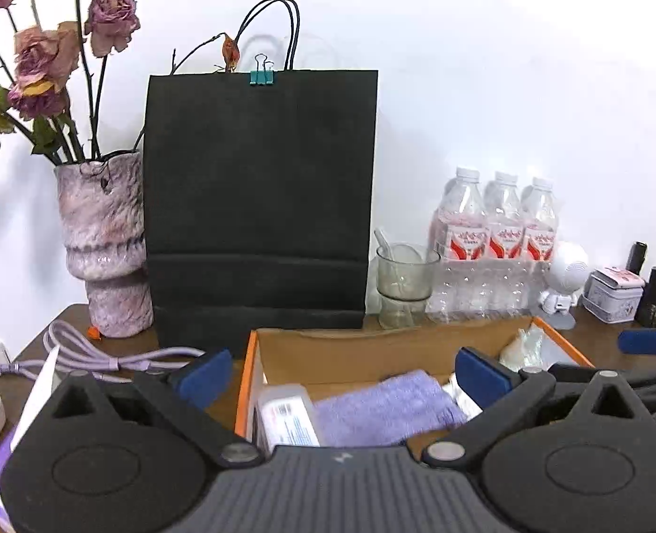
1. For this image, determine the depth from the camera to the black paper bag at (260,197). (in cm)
35.9 centimetres
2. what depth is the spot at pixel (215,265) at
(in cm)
37.9 centimetres
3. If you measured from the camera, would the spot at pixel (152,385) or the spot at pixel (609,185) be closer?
The spot at pixel (152,385)
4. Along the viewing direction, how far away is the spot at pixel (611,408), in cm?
6.5 centimetres
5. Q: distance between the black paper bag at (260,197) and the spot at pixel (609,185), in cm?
57.6 centimetres
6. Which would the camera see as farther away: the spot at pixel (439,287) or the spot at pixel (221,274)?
The spot at pixel (439,287)
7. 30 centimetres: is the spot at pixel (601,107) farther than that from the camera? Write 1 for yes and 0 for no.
1
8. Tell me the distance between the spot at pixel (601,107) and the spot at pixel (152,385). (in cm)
66.7 centimetres
